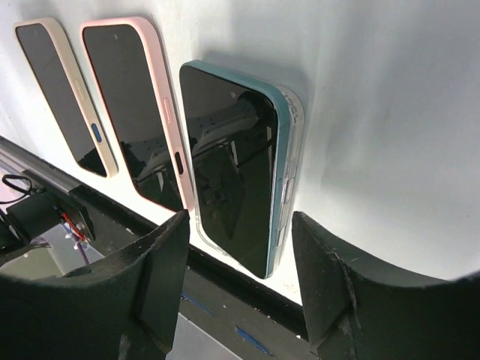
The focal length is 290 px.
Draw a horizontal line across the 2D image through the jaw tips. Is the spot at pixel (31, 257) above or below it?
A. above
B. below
B
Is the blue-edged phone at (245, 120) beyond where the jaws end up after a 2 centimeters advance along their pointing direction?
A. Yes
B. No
A
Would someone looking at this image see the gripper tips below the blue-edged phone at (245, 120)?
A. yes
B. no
A
